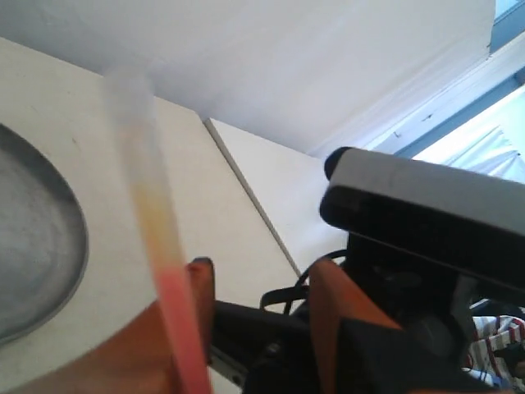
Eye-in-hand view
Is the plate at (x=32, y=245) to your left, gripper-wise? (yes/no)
Yes.

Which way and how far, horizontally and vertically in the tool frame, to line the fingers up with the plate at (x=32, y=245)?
22.3cm left / 12.7cm down.

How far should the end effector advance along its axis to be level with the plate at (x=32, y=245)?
24.5cm.

